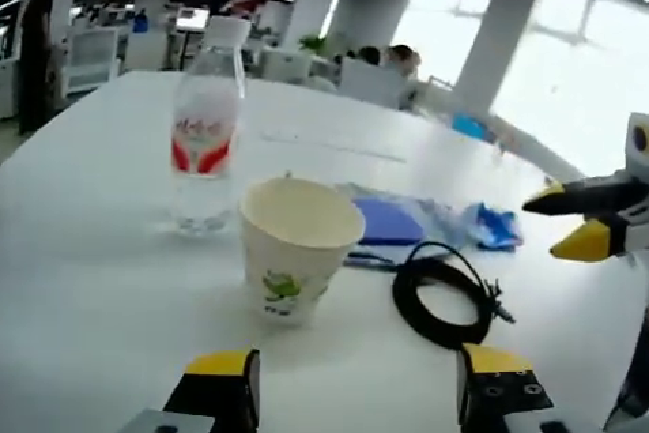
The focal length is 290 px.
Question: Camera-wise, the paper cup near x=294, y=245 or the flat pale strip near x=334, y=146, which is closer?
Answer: The paper cup

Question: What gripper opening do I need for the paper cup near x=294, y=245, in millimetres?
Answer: 61 mm

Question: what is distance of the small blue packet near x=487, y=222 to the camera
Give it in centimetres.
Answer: 42.3 cm

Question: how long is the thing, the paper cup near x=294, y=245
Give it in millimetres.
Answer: 86 mm

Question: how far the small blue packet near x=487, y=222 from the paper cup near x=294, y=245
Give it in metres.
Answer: 0.378 m

